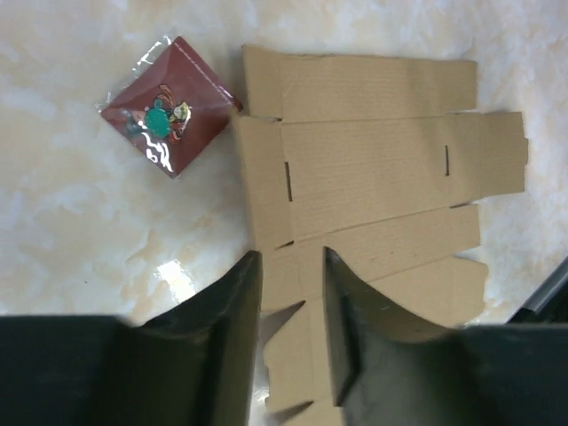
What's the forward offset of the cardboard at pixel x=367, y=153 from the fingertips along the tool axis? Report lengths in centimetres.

Still 15.2 centimetres.

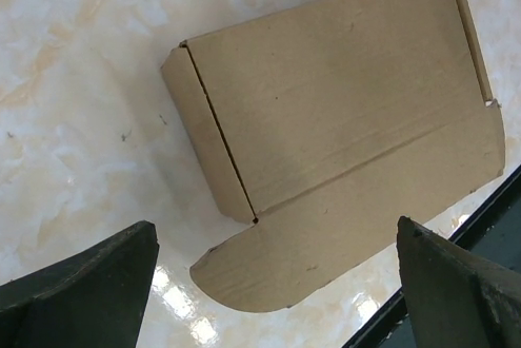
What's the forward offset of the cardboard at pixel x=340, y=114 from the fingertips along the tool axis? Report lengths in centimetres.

Still 8.6 centimetres.

